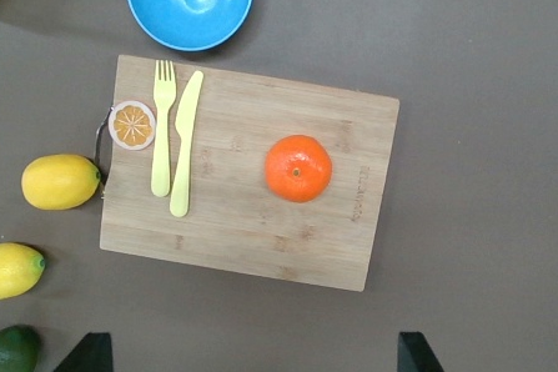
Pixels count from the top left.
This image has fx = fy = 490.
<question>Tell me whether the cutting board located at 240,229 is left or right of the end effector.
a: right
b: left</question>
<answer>b</answer>
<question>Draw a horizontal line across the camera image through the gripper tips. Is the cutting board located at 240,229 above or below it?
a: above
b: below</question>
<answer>a</answer>
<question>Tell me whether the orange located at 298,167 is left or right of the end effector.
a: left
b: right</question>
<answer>b</answer>
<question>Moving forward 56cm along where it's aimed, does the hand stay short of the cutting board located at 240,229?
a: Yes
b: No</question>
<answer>b</answer>
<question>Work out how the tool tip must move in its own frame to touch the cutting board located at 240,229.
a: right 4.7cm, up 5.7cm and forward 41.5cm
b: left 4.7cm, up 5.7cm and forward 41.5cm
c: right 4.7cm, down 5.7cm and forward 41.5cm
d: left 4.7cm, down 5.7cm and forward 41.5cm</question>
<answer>d</answer>
